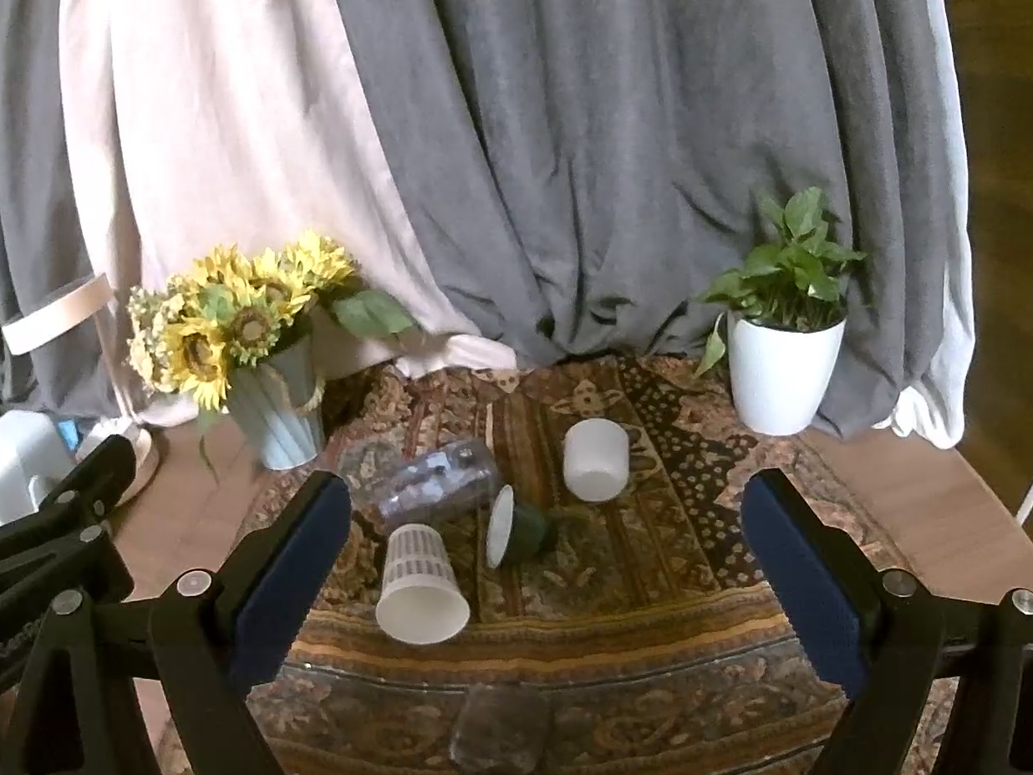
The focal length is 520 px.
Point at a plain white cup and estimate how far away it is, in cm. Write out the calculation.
Position in the image: (596, 459)
Endpoints: (596, 417), (596, 502)
Size in pixels = 502 - 417 = 85 px
True size ≈ 8.8 cm
Distance = focal length · true size / size in pixels = 520 · 8.8 / 85 = 53.8 cm
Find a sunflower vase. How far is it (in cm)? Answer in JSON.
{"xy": [245, 342], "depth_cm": 44.4}
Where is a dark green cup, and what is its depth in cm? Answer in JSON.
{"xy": [519, 525], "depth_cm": 41.8}
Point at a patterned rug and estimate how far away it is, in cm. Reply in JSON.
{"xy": [621, 643], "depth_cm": 35.5}
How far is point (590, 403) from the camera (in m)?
0.68
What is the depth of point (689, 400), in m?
0.64
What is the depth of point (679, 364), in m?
0.69
